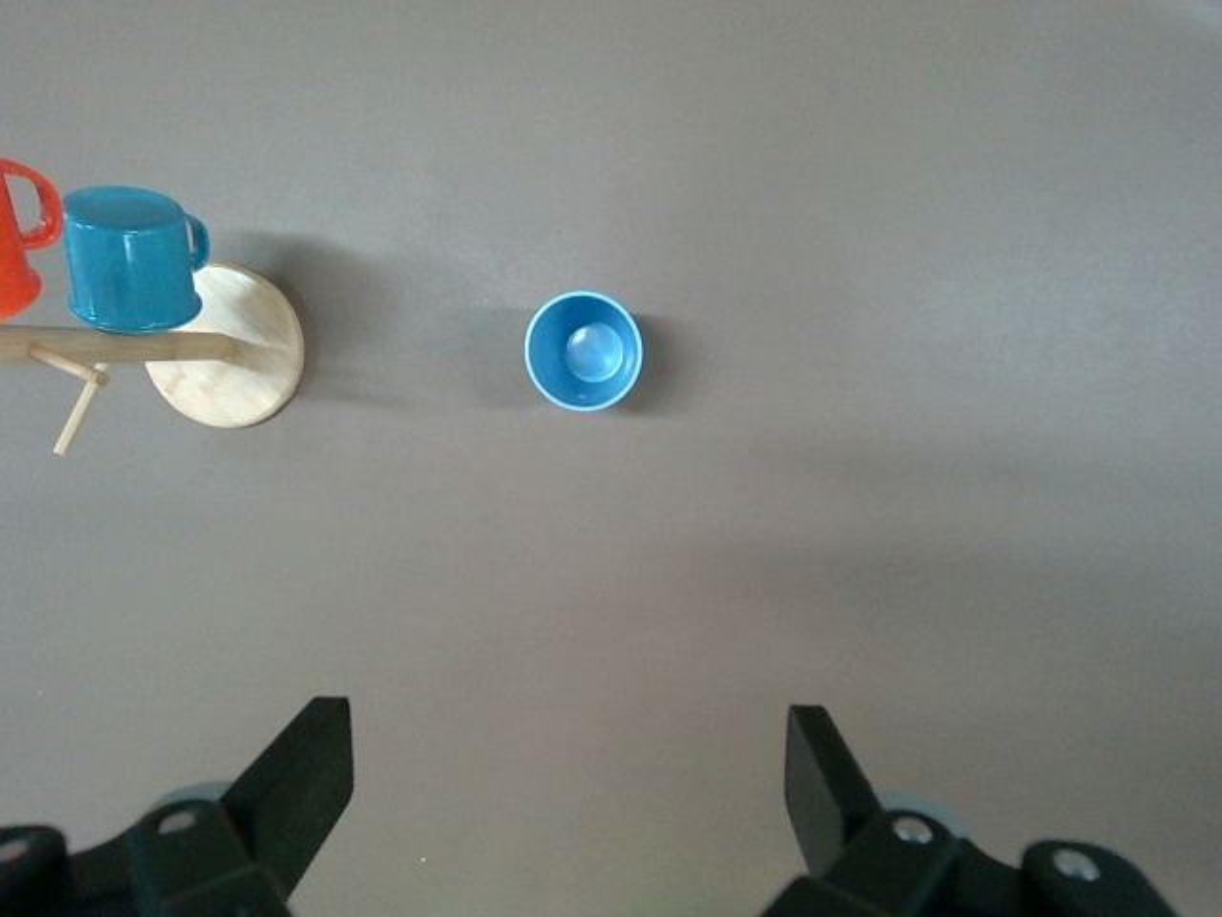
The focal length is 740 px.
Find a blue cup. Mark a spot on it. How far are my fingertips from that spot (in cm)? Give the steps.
Where the fingertips would meet: pixel (570, 746), depth ~ 16.4 cm
Blue cup: pixel (134, 247), depth ~ 44.0 cm
Ahead = object depth - fingertip depth = 44.0 - 16.4 = 27.6 cm
Right of the fingertips ~ -27.9 cm
Down from the fingertips ~ -19.4 cm
Distance = sqrt(ahead**2 + right**2 + down**2) = sqrt(27.6**2 + (-27.9)**2 + (-19.4)**2) = 43.8 cm
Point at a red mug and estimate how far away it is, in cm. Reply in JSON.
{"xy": [20, 281], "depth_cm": 34.9}
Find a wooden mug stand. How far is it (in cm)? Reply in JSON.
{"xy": [226, 371], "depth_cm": 59.5}
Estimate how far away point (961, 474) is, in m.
0.597
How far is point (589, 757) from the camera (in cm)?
64.8
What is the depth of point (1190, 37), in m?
0.541
